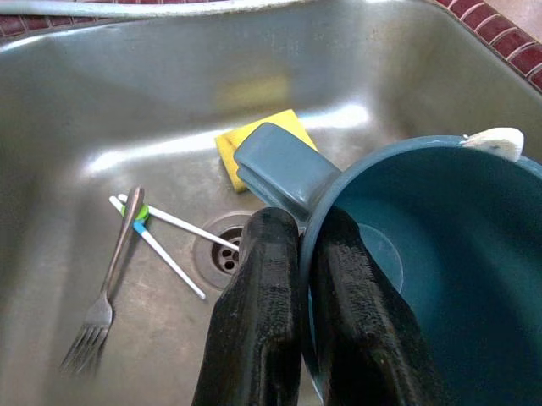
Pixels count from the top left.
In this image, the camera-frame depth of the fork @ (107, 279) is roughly 301 millimeters.
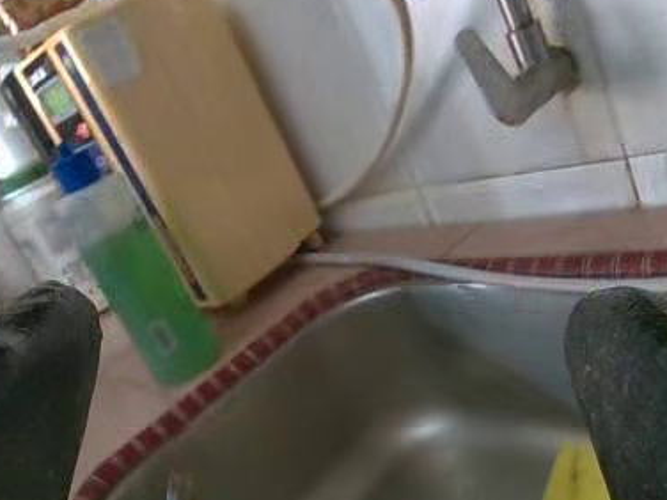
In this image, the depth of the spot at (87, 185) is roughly 530 millimeters.
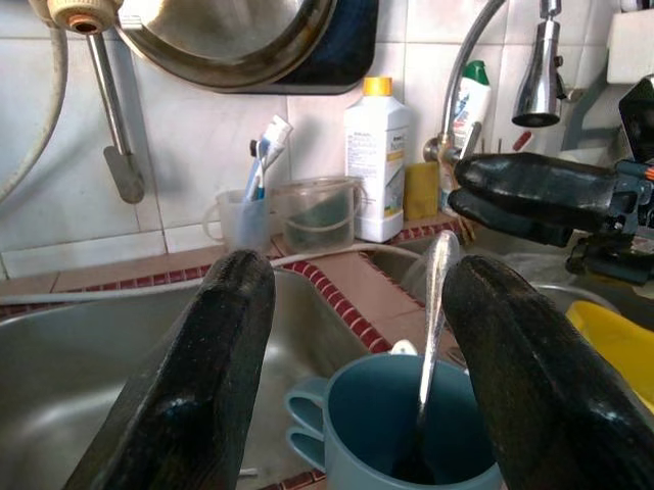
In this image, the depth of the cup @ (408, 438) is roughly 229 millimeters.
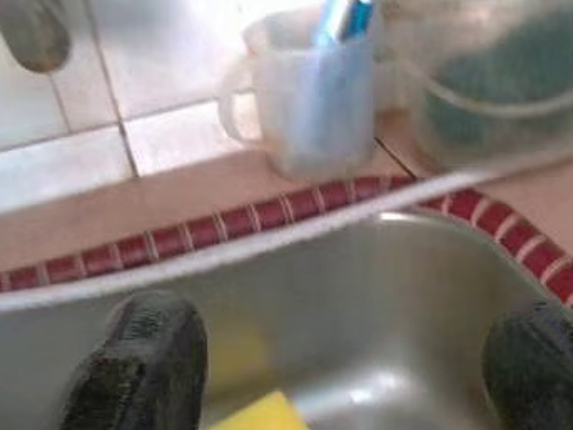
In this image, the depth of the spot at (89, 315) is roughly 347 millimeters.
